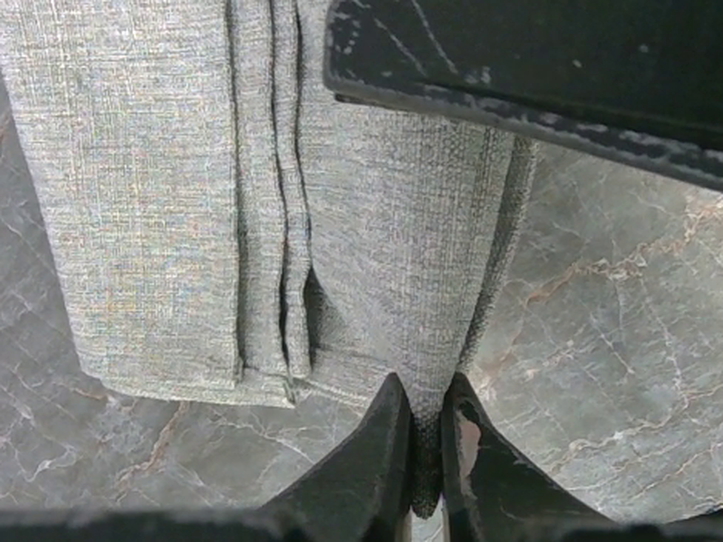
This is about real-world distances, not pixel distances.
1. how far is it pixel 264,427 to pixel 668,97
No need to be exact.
7 inches
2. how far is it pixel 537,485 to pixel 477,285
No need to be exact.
2 inches
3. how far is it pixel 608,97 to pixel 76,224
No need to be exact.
7 inches
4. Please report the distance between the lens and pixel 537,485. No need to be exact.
3 inches
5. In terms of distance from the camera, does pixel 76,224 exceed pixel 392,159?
yep
